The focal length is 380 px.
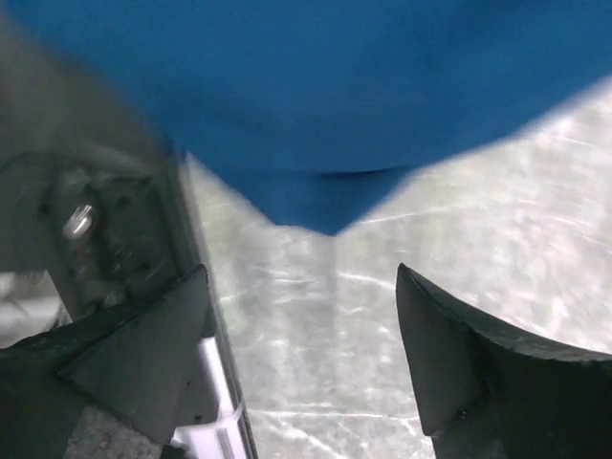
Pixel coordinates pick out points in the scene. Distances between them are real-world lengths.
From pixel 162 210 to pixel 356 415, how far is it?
0.235 metres

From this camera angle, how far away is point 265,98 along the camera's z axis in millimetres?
185

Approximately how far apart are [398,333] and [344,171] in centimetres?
13.5

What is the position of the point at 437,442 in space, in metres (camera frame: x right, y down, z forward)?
(0.034, 0.058, 0.101)

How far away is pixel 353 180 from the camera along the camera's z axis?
211 mm

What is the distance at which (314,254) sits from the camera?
0.234 meters

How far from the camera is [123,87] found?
0.176 meters

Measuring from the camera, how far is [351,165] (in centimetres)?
20.6

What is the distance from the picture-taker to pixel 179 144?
0.633 feet

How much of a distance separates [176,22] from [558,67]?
0.185m

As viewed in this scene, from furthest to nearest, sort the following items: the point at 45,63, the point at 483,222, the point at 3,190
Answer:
the point at 483,222, the point at 3,190, the point at 45,63

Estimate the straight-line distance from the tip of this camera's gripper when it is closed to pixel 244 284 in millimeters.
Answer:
101

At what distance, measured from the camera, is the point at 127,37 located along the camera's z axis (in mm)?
164

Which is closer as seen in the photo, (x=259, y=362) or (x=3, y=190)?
(x=3, y=190)

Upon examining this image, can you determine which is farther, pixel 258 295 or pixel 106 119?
pixel 258 295

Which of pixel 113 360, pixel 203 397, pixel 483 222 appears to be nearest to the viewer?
pixel 113 360

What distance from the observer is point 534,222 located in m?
0.238

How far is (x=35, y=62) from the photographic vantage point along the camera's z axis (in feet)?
0.545

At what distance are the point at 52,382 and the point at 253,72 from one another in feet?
0.503

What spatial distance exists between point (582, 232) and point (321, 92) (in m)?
0.197

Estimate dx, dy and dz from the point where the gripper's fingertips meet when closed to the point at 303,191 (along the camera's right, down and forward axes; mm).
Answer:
(0, -39, 62)

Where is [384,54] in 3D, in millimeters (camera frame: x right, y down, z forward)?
(34, -82, 178)

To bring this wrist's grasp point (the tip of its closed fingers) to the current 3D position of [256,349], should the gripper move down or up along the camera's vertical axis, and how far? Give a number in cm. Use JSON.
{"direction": "down", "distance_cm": 6.9}

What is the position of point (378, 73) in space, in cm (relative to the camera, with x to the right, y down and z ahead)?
(3.1, -7.5, 18.2)

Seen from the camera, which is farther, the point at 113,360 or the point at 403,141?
the point at 403,141

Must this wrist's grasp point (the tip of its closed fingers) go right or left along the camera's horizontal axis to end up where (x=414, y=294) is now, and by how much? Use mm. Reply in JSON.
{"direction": "right", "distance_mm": 38}

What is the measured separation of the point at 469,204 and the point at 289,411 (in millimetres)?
217
